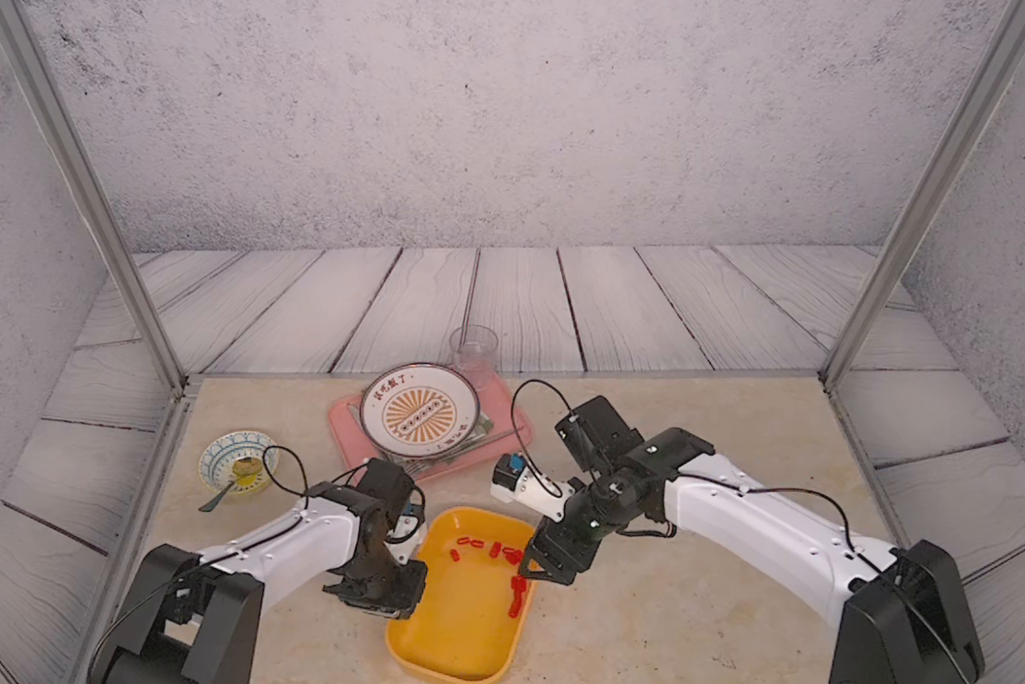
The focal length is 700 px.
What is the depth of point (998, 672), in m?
0.896
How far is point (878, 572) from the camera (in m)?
0.490
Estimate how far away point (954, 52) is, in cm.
86.5
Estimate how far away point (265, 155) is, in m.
0.968
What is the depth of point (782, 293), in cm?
115.5
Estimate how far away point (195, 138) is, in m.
0.946
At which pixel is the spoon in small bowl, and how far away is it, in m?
(204, 507), 0.970 m
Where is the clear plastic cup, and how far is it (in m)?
(473, 347), 1.216 m
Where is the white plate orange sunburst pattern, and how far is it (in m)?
(425, 410), 1.162 m
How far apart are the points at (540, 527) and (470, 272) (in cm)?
50.0
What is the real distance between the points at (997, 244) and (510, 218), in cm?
63.9
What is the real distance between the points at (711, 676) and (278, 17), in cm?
98.3
